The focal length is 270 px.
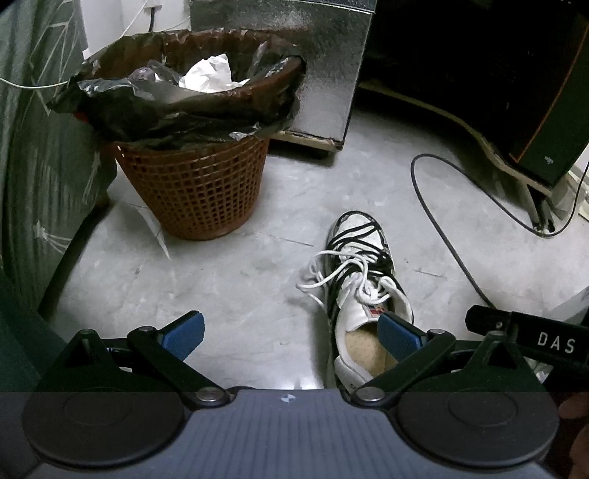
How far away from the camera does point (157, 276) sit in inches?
15.56

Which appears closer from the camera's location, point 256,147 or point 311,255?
point 256,147

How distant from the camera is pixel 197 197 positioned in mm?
330

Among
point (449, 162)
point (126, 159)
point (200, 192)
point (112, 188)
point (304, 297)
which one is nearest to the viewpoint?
point (126, 159)

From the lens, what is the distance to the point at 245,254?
432 millimetres

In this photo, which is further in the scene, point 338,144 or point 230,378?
point 338,144

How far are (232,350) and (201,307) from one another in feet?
0.26

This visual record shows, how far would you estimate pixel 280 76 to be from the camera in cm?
23.7

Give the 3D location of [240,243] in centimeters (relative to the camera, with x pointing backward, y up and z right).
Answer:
(-44.2, 0.6, -8.1)

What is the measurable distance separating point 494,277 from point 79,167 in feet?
2.55

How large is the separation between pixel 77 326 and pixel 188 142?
0.36 meters

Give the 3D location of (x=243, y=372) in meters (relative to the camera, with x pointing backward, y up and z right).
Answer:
(-0.337, -0.167, -0.063)

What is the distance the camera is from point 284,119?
0.890 ft

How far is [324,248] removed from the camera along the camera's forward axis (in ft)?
1.48

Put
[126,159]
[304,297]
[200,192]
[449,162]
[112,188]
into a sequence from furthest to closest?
[449,162] → [112,188] → [304,297] → [200,192] → [126,159]

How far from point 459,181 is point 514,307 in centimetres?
34.1

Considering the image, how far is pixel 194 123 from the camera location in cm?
19.8

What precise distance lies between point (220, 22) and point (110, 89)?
0.30m

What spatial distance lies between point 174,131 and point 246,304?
10.37 inches

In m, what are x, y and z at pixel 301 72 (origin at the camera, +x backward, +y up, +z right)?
(-0.263, 0.194, 0.013)

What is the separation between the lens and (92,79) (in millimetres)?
194

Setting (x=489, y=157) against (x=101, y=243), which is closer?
(x=101, y=243)

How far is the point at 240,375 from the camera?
13.17 inches
